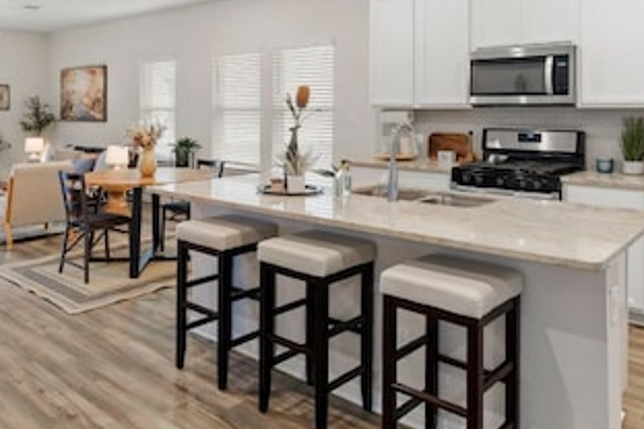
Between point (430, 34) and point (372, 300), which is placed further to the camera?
point (430, 34)

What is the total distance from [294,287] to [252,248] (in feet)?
0.93

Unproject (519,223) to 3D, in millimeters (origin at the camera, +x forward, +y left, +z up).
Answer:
(2402, -746, -20)

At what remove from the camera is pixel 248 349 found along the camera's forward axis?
134 inches

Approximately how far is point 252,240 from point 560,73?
2501 millimetres

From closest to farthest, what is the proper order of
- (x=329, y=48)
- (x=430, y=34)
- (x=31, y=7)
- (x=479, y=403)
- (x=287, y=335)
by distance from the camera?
(x=479, y=403) < (x=287, y=335) < (x=430, y=34) < (x=329, y=48) < (x=31, y=7)

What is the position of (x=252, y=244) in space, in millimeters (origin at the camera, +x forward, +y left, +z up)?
(3019, 353, -136)

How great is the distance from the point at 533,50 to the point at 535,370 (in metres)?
2.62

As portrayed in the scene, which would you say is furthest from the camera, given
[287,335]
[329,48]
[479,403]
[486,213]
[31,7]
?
[31,7]

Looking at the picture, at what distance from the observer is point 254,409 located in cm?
281

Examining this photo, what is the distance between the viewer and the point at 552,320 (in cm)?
228

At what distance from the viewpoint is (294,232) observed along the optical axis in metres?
3.01

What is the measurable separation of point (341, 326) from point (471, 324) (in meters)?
0.74

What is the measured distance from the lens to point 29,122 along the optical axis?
951cm

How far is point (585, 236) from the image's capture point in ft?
7.19

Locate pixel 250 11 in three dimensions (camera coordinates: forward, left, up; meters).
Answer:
(6.54, 0.82, 2.32)

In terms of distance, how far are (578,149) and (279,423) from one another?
2.99m

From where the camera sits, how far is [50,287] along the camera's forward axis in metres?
4.38

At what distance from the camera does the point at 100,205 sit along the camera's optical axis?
16.8 feet

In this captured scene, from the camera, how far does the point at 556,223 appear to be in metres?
2.41

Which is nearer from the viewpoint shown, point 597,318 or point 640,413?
point 597,318

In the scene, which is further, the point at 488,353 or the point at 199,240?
the point at 199,240

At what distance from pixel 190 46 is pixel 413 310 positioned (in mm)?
6002
